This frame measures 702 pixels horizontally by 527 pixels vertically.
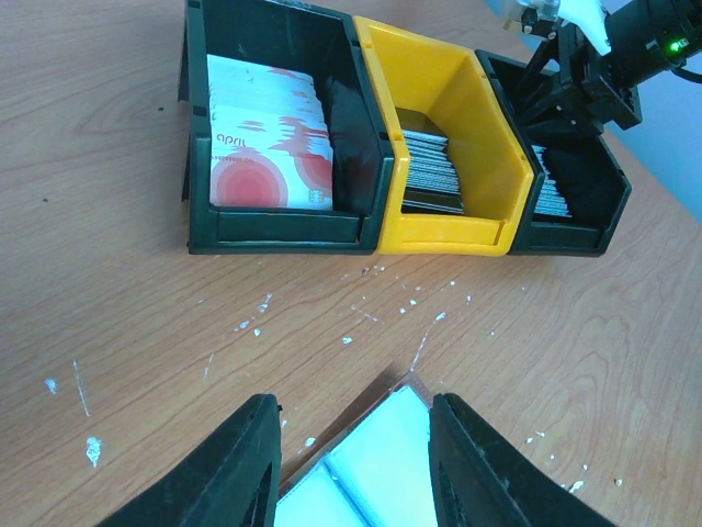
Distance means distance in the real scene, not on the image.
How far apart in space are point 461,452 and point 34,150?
301 mm

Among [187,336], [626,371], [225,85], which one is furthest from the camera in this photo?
[626,371]

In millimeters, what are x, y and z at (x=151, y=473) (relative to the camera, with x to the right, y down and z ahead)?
(-96, 102, 208)

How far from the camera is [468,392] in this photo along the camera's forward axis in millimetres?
302

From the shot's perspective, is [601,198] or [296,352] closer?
[296,352]

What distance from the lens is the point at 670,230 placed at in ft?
1.74

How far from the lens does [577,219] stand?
1.328 ft

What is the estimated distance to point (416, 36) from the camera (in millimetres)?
355

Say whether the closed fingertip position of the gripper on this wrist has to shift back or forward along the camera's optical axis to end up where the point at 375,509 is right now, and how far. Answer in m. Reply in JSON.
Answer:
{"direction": "forward", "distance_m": 0.135}

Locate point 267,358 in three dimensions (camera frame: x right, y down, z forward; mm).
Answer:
(-48, 56, 258)

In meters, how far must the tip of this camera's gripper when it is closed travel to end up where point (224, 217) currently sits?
0.17

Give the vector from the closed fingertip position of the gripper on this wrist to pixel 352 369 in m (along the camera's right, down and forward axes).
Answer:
(0.002, 0.032, 0.181)

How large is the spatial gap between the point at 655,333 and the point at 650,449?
125mm

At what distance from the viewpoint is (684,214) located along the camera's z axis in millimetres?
567

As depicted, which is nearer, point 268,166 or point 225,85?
point 268,166

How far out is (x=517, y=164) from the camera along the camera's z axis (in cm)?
32.5

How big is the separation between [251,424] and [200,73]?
223mm

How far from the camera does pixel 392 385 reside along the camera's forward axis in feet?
0.92

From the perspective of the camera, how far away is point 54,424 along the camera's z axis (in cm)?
20.3

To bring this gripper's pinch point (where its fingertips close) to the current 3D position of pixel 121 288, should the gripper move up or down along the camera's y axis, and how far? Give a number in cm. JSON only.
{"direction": "up", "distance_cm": 2.1}

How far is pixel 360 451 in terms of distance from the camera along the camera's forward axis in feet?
0.79

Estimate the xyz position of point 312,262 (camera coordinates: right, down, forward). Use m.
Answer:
(-0.025, -0.001, 0.302)

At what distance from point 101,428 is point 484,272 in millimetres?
293

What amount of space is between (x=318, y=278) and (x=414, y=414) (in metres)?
0.11

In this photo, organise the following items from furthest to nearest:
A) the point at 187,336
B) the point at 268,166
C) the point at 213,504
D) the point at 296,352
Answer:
the point at 268,166 → the point at 296,352 → the point at 187,336 → the point at 213,504

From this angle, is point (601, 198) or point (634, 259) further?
point (634, 259)

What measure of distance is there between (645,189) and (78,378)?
647mm
